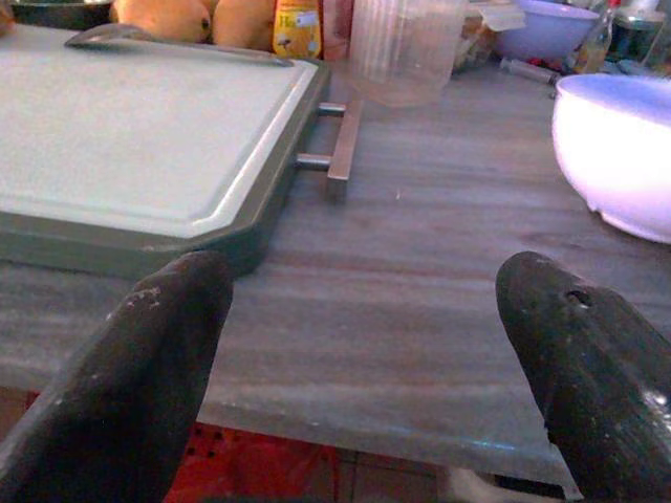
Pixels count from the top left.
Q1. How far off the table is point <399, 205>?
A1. 0.0 cm

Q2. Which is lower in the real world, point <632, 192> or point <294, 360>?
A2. Point <294, 360>

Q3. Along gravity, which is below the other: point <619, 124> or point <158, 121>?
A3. Point <158, 121>

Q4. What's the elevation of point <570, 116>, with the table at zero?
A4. 5.6 cm

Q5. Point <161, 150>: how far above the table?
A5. 2.0 cm

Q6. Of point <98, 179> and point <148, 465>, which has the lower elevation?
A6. Point <98, 179>

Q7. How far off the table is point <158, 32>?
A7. 2.3 cm

